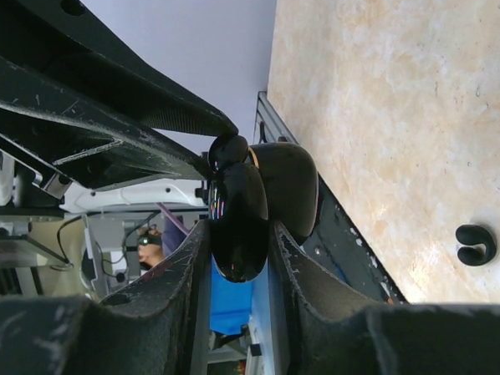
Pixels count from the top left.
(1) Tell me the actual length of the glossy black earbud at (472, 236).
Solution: 1.0 inches
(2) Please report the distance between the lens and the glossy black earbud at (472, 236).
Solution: 8.8 inches
